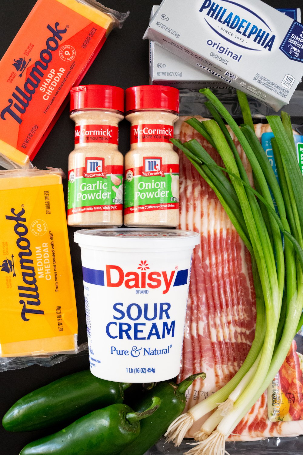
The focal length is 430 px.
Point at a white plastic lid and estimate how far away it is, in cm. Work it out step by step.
Location: (137, 238)
Edge pixels: (73, 237), (199, 239)
Apparent span = sqrt((199 - 73)^2 + (239 - 237)^2) = 126 px
Physical span ≈ 8.7 cm
Depth = focal length * physical span / apparent span = 430 * 8.7 / 126 = 29.7 cm
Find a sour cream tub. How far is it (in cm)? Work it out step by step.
Location: (135, 300)
Edge pixels: (134, 381), (137, 228)
Apparent span = sqrt((137 - 134)^2 + (381 - 228)^2) = 153 px
Physical span ≈ 10.8 cm
Depth = focal length * physical span / apparent span = 430 * 10.8 / 153 = 30.4 cm
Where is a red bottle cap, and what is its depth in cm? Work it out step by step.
Location: (152, 98)
Edge pixels: (125, 98), (178, 98)
Apparent span = 178 - 125 = 53 px
Physical span ≈ 4.2 cm
Depth = focal length * physical span / apparent span = 430 * 4.2 / 53 = 34.1 cm
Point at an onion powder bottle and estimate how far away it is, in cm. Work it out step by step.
Location: (151, 158)
Edge pixels: (151, 226), (152, 85)
Apparent span = sqrt((152 - 151)^2 + (226 - 85)^2) = 141 px
Physical span ≈ 11.2 cm
Depth = focal length * physical span / apparent span = 430 * 11.2 / 141 = 34.2 cm
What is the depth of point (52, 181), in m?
0.364
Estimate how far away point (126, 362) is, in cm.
30.8
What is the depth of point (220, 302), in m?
0.369
